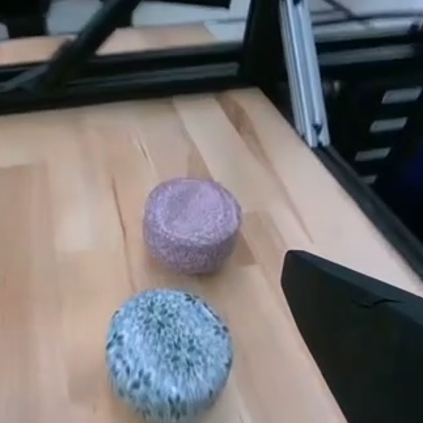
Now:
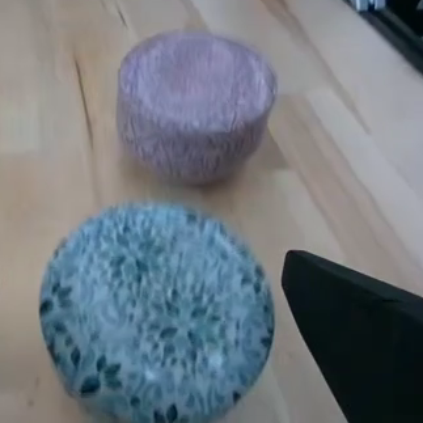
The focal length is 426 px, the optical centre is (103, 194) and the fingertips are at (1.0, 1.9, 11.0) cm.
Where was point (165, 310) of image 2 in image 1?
[173, 348]
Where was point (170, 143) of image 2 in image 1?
[177, 250]
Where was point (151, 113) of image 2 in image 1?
[165, 232]
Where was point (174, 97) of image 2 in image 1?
[179, 222]
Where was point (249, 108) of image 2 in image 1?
[224, 230]
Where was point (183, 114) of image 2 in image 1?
[184, 233]
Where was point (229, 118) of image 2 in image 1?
[211, 236]
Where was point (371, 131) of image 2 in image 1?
[312, 239]
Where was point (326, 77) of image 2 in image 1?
[284, 198]
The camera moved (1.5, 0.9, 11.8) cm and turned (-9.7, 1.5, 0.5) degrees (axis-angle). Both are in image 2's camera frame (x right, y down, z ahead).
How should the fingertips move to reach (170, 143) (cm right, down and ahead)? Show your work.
In image 1: (177, 250)
Lens distortion: small
Without the rotation = (177, 250) rotated by (9.7, -1.5, -0.5) degrees = (165, 177)
Shift in y = 177 − 143 = 34 px
Pixels from centre = 177 − 194 = -17 px
Depth = (focal length × move down − pixels from centre × move ahead) / shift = (426 × 0.9 − (-17) × 11.8) / 34 = (383.4 − (-200.6)) / 34 = 584 / 34 = 17.2 cm
Right of the camera = (x − centre x) × depth / focal length = (170 − 103) × 17.2 / 426 = 2.7 cm
Down from the camera = (y − centre y) × depth / focal length = (143 − 194) × 17.2 / 426 = -2.1 cm
From the fingertips = (right, down, depth) − fingertips = (2.7, -2.1, 17.2) − (1.0, 1.9, 11.0) = (1.7, -4.0, 6.2) cm
If I closed now, would that point be between the fingertips? no
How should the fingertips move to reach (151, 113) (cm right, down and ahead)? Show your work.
In image 1: (165, 232)
Lens distortion: small
Without the rotation = (165, 232) rotated by (9.7, -1.5, -0.5) degrees = (154, 159)
Shift in y = 159 − 113 = 46 px
Pixels from centre = 159 − 194 = -35 px
Depth = (focal length × move down − pixels from centre × move ahead) / shift = (426 × 0.9 − (-35) × 11.8) / 46 = (383.4 − (-413)) / 46 = 796.4 / 46 = 17.3 cm
Right of the camera = (x − centre x) × depth / focal length = (151 − 103) × 17.3 / 426 = 1.9 cm
Down from the camera = (y − centre y) × depth / focal length = (113 − 194) × 17.3 / 426 = -3.3 cm
From the fingertips = (right, down, depth) − fingertips = (1.9, -3.3, 17.3) − (1.0, 1.9, 11.0) = (0.9, -5.2, 6.3) cm
If I closed now, would that point be between the fingertips? no
